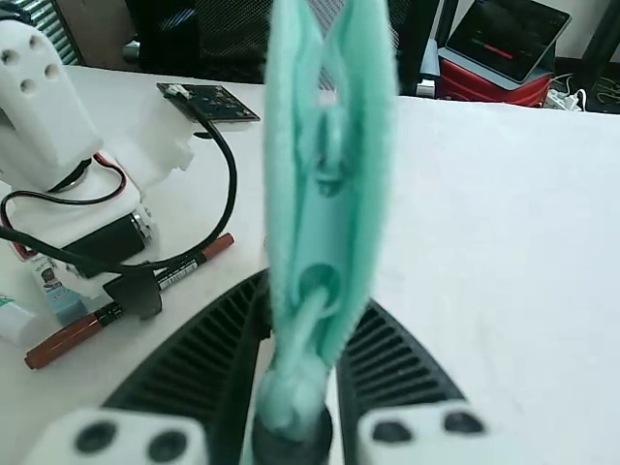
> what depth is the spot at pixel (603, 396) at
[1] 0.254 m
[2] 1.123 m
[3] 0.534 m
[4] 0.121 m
[1]
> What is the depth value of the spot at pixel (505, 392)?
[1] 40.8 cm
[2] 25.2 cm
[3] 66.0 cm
[2]
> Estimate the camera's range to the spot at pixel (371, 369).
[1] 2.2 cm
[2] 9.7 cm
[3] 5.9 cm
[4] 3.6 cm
[2]
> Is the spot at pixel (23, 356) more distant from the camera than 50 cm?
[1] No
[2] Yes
[1]
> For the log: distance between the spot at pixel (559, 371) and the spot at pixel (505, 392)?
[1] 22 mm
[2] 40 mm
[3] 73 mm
[2]
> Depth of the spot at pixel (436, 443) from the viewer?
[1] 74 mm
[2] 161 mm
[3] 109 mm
[1]
